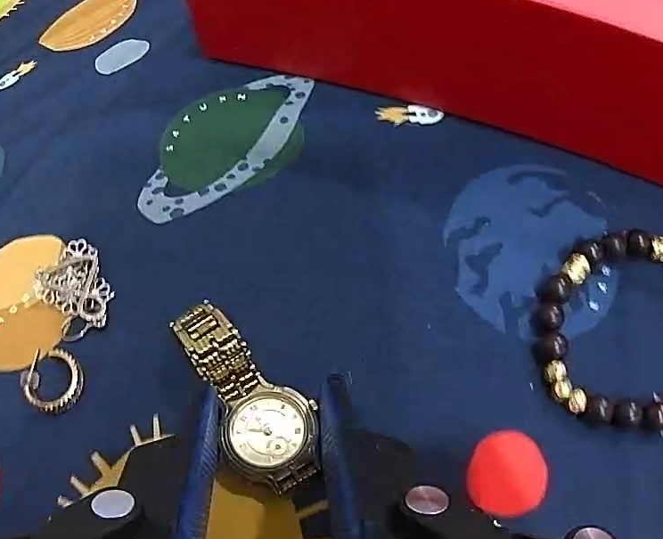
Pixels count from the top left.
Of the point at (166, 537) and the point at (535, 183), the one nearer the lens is the point at (166, 537).
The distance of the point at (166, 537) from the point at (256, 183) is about 11 centimetres.
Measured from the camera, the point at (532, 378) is 13 centimetres away.
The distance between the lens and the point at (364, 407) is 13 centimetres.
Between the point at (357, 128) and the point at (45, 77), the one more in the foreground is the point at (357, 128).
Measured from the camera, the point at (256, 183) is 16 centimetres away.
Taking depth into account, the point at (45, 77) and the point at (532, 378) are 22 centimetres apart.
